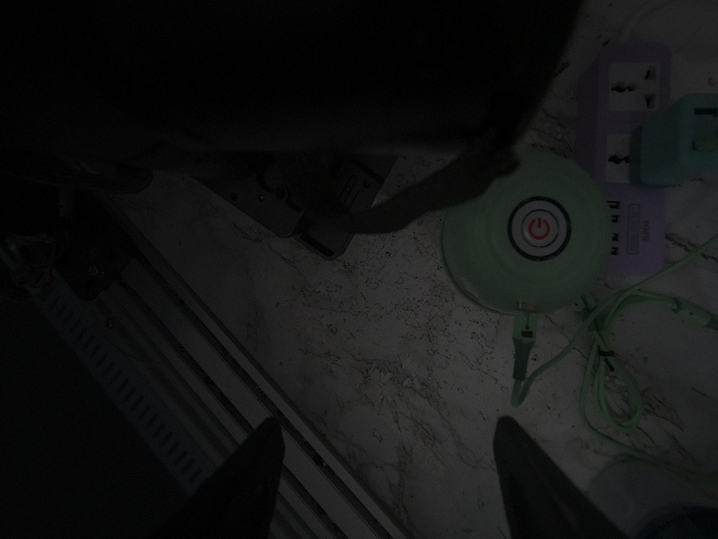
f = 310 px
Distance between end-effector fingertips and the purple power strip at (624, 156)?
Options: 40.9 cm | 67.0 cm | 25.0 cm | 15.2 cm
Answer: 25.0 cm
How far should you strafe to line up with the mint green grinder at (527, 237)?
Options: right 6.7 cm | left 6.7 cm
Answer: right 6.7 cm
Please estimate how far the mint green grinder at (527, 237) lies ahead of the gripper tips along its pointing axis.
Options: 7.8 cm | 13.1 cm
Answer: 7.8 cm
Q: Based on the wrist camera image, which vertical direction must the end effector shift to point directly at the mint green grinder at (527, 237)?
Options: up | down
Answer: up
